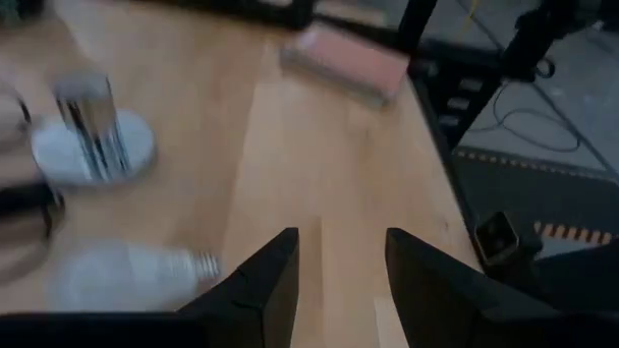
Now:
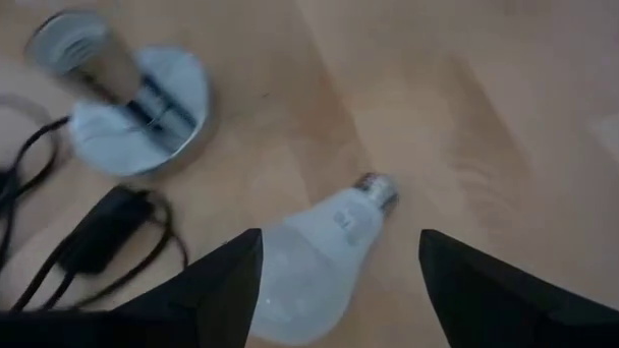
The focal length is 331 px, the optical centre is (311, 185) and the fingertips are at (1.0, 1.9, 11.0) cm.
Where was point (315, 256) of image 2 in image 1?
[129, 276]
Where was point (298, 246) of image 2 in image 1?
[122, 266]
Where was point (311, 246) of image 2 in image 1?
[130, 269]
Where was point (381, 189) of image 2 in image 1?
[208, 263]
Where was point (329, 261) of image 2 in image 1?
[132, 281]
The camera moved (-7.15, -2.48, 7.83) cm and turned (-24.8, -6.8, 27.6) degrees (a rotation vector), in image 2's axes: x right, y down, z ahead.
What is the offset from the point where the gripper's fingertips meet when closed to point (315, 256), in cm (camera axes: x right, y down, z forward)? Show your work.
Same point in image 1: (129, 276)
Lens distortion: small
Corrected for the turn = (129, 276) rotated by (24.8, 6.8, -27.6) degrees = (209, 192)
Parallax in x = 209 − 315 = -106 px
Pixels from centre = 209 − 311 = -102 px
Depth = (focal length × move right − pixels from centre × move ahead) / parallax = (331 × (-7.15) − (-102) × 7.83) / (-106) = (-2366.65 − (-798.66)) / (-106) = -1567.99 / (-106) = 14.8 cm
Right of the camera = (x − centre x) × depth / focal length = (315 − 311) × 14.8 / 331 = 0.2 cm
Down from the camera = (y − centre y) × depth / focal length = (256 − 185) × 14.8 / 331 = 3.2 cm
From the fingertips = (right, down, depth) − fingertips = (0.2, 3.2, 14.8) − (1.0, 1.9, 11.0) = (-0.8, 1.3, 3.8) cm
Between the fingers? no
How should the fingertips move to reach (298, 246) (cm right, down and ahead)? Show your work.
Same point in image 1: (122, 266)
Lens distortion: small
Corrected for the turn = (122, 266) rotated by (24.8, 6.8, -27.6) degrees = (199, 187)
Parallax in x = 199 − 298 = -99 px
Pixels from centre = 199 − 311 = -112 px
Depth = (focal length × move right − pixels from centre × move ahead) / parallax = (331 × (-7.15) − (-112) × 7.83) / (-99) = (-2366.65 − (-876.96)) / (-99) = -1489.69 / (-99) = 15.0 cm
Right of the camera = (x − centre x) × depth / focal length = (298 − 311) × 15.0 / 331 = -0.6 cm
Down from the camera = (y − centre y) × depth / focal length = (246 − 185) × 15.0 / 331 = 2.8 cm
From the fingertips = (right, down, depth) − fingertips = (-0.6, 2.8, 15.0) − (1.0, 1.9, 11.0) = (-1.6, 0.9, 4.0) cm
Between the fingers? no
